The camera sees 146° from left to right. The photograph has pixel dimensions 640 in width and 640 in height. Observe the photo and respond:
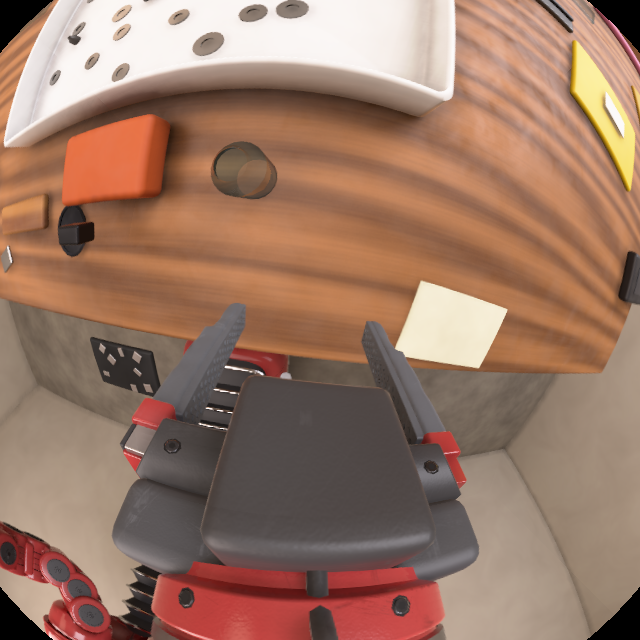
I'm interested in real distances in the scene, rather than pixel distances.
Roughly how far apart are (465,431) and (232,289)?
6.428 feet

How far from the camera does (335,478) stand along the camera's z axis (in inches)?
1.19

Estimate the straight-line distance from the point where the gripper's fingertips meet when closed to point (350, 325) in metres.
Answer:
0.10

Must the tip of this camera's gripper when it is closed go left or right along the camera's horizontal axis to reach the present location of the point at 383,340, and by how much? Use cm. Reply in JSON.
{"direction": "right", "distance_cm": 4.7}

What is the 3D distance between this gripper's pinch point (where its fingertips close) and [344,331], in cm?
10.1

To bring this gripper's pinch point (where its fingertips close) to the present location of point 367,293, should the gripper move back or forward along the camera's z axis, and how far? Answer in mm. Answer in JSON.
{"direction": "forward", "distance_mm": 77}

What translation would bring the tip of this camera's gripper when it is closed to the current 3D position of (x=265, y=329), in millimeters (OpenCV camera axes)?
(-47, 8, 90)

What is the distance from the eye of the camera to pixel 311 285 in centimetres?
24.0

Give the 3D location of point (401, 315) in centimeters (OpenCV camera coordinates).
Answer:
(8.6, -0.5, 25.7)

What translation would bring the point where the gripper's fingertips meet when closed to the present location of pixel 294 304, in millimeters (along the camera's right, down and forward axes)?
(-15, -18, 79)

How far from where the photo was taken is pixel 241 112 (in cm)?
16.5

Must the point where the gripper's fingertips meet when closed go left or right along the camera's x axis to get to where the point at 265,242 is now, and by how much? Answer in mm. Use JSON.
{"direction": "left", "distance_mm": 40}

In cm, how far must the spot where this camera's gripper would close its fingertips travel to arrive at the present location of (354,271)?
9.4

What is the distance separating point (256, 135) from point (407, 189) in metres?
0.15

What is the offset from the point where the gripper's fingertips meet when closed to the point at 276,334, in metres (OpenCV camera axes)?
(-0.036, 0.013, 0.093)

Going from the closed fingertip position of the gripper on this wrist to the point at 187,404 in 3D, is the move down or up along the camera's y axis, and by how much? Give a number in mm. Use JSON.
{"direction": "down", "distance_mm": 27}

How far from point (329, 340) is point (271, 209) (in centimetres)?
14.5

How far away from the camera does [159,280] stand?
9.03 inches

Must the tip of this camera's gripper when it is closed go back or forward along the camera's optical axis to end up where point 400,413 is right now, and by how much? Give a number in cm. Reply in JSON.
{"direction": "back", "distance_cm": 7.4}

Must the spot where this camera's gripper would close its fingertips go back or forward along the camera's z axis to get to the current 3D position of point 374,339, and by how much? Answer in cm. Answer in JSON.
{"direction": "back", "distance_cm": 2.2}
